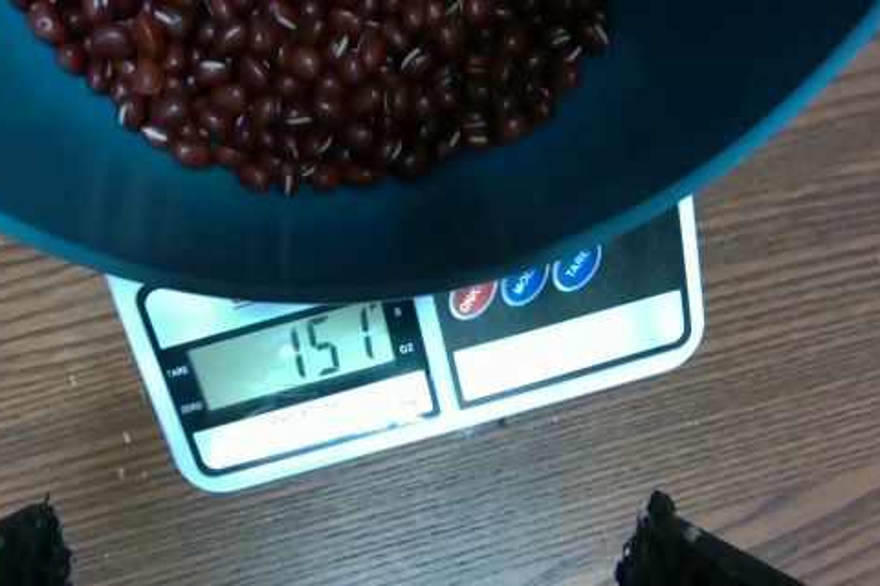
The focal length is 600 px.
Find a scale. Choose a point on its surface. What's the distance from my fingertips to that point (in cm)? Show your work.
Where the fingertips would meet: at (354, 542), depth ~ 9.5 cm
Scale: at (294, 387), depth ~ 16.1 cm
Ahead = object depth - fingertip depth = 16.1 - 9.5 = 6.6 cm
Right of the fingertips ~ -1.7 cm
Down from the fingertips ~ -1.9 cm
Straight-line distance = sqrt(ahead**2 + right**2 + down**2) = sqrt(6.6**2 + (-1.7)**2 + (-1.9)**2) = 7.1 cm
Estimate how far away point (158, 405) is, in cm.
15.9
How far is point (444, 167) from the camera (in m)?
0.12
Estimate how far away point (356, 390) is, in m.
0.16
